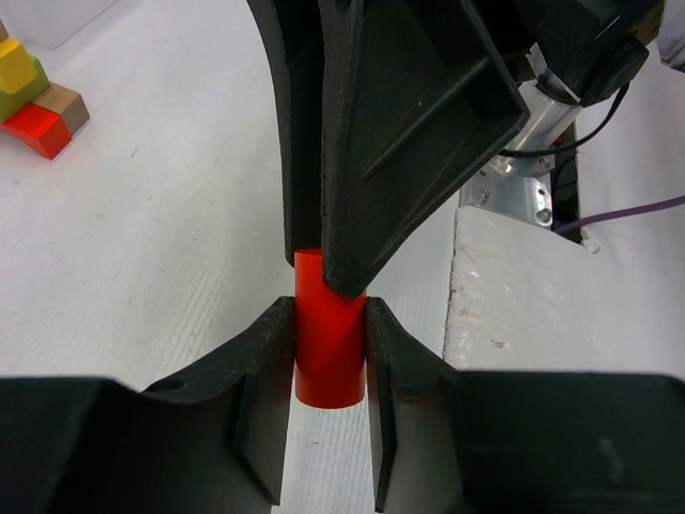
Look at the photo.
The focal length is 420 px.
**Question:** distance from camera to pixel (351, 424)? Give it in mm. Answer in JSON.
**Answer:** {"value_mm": 269}

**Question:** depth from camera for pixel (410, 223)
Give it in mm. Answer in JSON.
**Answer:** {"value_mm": 131}

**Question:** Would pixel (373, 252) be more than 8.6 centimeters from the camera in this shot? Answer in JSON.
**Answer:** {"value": true}

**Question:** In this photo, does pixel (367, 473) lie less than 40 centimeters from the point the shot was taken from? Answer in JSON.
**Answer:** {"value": true}

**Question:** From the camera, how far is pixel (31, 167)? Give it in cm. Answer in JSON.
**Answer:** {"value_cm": 30.7}

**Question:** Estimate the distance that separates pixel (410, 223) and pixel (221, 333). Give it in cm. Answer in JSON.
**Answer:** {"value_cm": 19.2}

